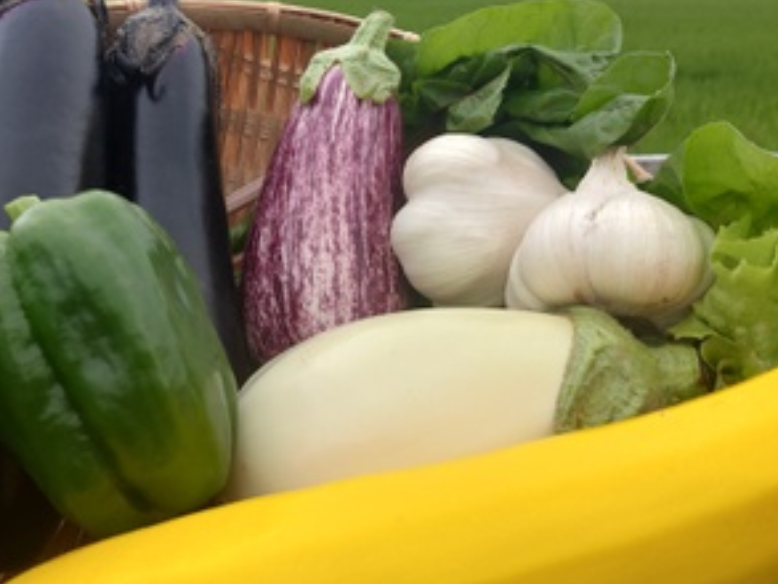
Where along the depth axis is the green bell pepper at (94, 359), counting from the camera?
A: 55.9 centimetres B: 28.7 centimetres
A
Let me know the depth of the leafy green vegetable at (537, 78).
A: 131.8 centimetres B: 21.7 centimetres C: 39.6 centimetres D: 72.2 centimetres
D
Check whether the spot at pixel (248, 83) lies at a greater depth than the striped purple eggplant at (330, 200).
A: Yes B: No
A
What's the depth to the dark purple eggplant at (176, 147)?
A: 69.0 centimetres B: 41.8 centimetres
A
distance from camera to the garlic bulb at (612, 250)?
A: 61.8 centimetres B: 127.0 centimetres
A
Please determine how far apart the garlic bulb at (612, 250) and the dark purple eggplant at (176, 147) are.
A: 15.9 centimetres B: 22.6 centimetres
A
